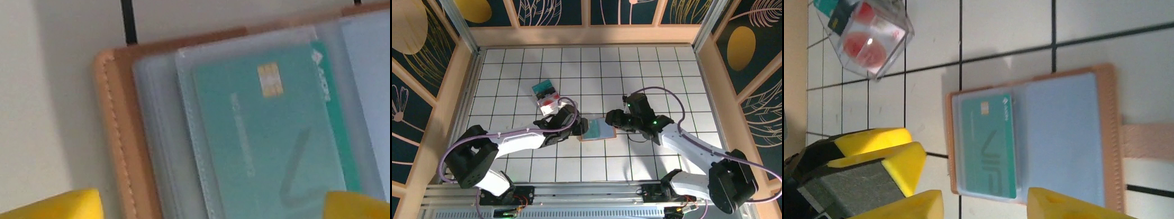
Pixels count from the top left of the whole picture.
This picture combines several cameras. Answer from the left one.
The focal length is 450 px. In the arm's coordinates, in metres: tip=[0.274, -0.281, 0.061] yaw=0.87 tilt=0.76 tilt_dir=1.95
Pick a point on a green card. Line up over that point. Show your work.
Green card: pixel (280, 172)
Spot straight below the gripper: (145, 188)
Offset right in the image ≈ 0.046 m
Offset up in the image ≈ 0.005 m
Image right, in the arm's axes = (cos(yaw), sin(yaw)) = (cos(0.87), sin(0.87)) = (0.645, 0.764)
Image up, in the arm's axes = (-sin(yaw), cos(yaw)) = (-0.764, 0.645)
Move = offset right × image right + offset up × image up = 0.046 × (0.645, 0.764) + 0.005 × (-0.764, 0.645) = (0.026, 0.038) m
Goal = tip + move = (0.274, -0.281) + (0.026, 0.038) = (0.300, -0.243) m
Distance to move = √(0.026² + 0.038²) = 0.046 m
Lined up to begin with (within 0.02 m)? 0.046 ≥ 0.02, so no
